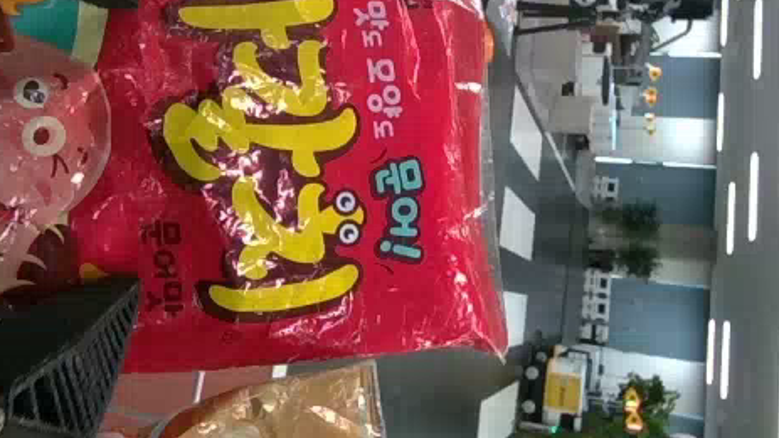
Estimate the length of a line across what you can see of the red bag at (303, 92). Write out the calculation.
True size ≈ 10.3 cm
Edge pixels: (109, 104), (482, 82)
Size in pixels = sqrt((482 - 109)^2 + (104 - 82)^2) = 374 px
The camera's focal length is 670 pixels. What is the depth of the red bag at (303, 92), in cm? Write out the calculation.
Distance from the camera = focal length * true size / size in pixels = 670 * 10.3 / 374 = 18.5 cm
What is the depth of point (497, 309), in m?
0.190
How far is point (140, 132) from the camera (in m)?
0.170
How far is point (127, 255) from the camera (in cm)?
16.8
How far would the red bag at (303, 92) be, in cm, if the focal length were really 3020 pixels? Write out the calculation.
Distance from the camera = focal length * true size / size in pixels = 3020 * 10.3 / 374 = 83.2 cm
